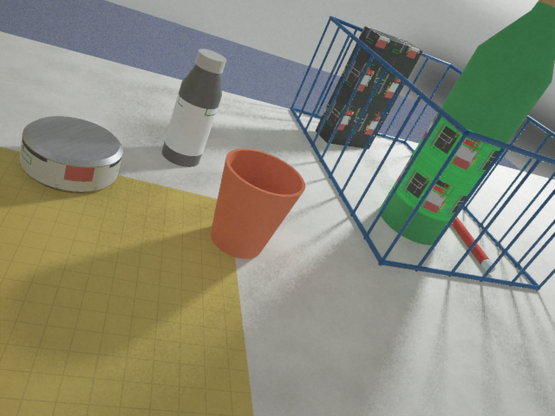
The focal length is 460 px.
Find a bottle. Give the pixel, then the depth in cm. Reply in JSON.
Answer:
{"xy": [194, 110], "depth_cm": 48.6}

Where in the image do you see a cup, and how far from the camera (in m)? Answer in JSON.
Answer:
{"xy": [251, 205], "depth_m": 0.384}

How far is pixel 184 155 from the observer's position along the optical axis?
1.687ft

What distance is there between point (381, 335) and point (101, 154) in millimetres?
299

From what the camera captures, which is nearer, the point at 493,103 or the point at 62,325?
the point at 62,325

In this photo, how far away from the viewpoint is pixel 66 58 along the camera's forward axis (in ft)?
2.101

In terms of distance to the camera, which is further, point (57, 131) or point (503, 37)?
point (503, 37)

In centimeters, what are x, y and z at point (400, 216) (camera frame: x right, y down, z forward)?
(15.7, 1.1, 58.6)

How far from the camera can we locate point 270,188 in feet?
1.462

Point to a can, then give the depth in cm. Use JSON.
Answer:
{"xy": [70, 154], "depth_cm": 39.4}

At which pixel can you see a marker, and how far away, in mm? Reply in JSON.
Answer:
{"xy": [468, 241], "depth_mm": 634}

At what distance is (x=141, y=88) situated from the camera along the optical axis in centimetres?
65.5

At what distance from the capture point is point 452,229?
26.38 inches

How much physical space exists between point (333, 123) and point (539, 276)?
37.9cm

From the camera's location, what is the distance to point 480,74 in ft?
1.637

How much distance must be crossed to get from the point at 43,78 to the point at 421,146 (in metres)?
0.458

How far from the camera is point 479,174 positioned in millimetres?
545

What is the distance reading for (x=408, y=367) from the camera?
15.49 inches

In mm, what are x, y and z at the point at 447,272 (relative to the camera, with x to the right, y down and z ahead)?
(201, 76, 544)

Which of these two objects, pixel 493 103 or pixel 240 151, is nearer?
pixel 240 151

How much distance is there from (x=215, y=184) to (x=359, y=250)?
7.06 inches
